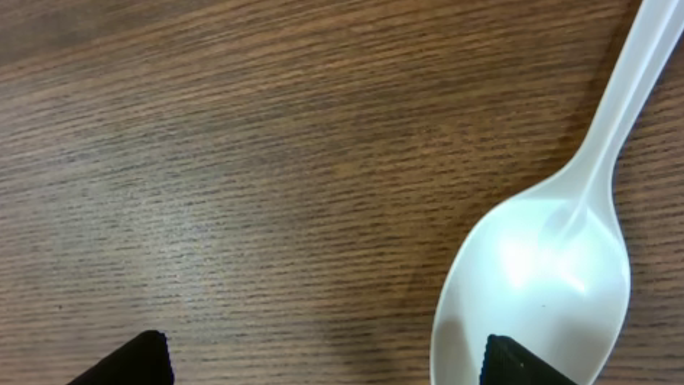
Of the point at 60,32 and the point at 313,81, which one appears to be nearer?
the point at 313,81

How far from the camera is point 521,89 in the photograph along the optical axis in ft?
0.387

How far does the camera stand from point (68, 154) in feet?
0.492

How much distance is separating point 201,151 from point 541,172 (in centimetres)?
9.4

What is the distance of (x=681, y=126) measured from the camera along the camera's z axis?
0.110 metres

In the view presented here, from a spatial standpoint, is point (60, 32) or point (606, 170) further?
point (60, 32)

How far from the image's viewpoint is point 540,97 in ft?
0.384

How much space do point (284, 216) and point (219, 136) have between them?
31 mm

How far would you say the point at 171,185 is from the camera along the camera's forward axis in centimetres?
14.0

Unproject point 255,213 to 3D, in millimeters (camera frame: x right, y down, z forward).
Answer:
(-25, 6, 134)

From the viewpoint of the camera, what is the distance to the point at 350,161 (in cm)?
12.8

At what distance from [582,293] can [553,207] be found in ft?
0.067

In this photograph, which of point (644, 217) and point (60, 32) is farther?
point (60, 32)

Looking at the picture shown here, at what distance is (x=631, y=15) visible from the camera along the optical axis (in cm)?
11.3

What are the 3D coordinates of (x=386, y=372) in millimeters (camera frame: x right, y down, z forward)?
(12, 47, 123)

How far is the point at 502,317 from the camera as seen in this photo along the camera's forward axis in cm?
11.4

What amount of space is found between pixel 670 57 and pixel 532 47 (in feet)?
0.099

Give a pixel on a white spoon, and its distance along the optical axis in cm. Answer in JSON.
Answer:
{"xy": [561, 272], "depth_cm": 11.0}
